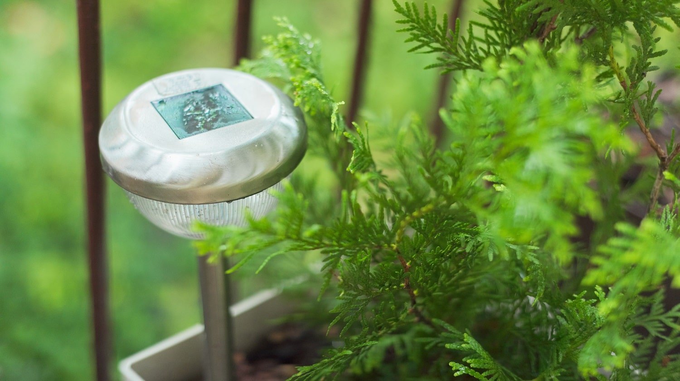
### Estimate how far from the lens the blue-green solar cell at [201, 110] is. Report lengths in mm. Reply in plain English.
Approximately 478 millimeters.

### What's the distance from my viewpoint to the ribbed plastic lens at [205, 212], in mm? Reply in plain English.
The ribbed plastic lens at [205, 212] sits about 458 millimeters away.

